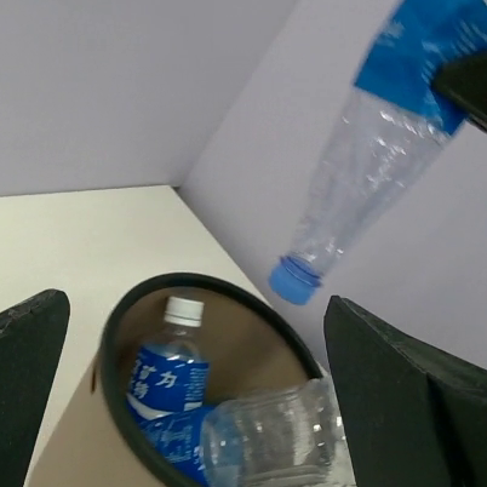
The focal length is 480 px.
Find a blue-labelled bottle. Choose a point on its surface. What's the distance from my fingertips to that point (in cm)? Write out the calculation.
Where the fingertips would meet: at (193, 304), depth ≈ 14.9 cm
Blue-labelled bottle: at (168, 377), depth ≈ 38.1 cm
Ahead = object depth − fingertip depth = 38.1 − 14.9 = 23.2 cm
Right of the fingertips ≈ -2.9 cm
Down from the fingertips ≈ 8.4 cm
Straight-line distance = √(ahead² + right² + down²) = √(23.2² + (-2.9)² + 8.4²) = 24.8 cm
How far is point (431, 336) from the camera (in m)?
0.77
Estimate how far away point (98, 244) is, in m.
0.76
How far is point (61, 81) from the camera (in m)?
0.63
